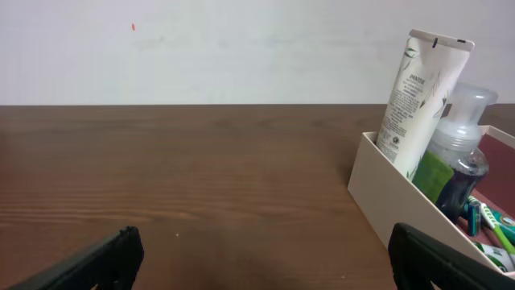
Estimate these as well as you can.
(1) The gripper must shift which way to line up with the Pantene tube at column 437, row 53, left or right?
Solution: Right.
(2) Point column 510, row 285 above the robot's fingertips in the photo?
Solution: No.
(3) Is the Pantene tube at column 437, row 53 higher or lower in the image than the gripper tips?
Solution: Higher.
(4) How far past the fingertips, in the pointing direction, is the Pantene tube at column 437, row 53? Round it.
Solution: 18 centimeters.
